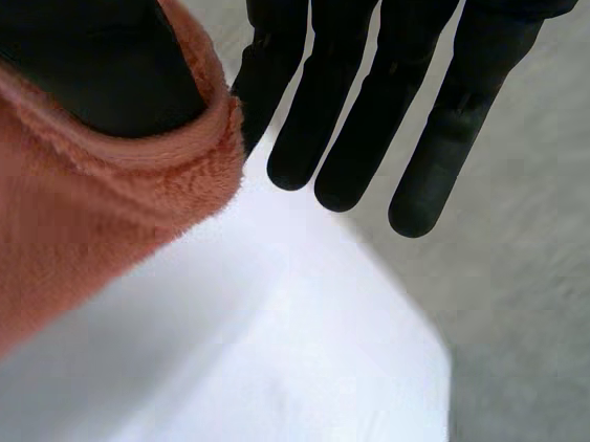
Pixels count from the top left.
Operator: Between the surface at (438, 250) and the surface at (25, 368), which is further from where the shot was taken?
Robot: the surface at (438, 250)
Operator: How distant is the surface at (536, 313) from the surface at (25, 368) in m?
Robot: 0.673 metres
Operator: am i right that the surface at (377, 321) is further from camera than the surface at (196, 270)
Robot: yes
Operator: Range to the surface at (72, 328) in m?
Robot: 0.275 metres
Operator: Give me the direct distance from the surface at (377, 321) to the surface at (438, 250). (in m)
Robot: 0.169 metres
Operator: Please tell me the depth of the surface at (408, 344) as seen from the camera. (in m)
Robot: 0.624 metres
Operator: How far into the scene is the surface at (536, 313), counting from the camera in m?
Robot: 0.644 metres
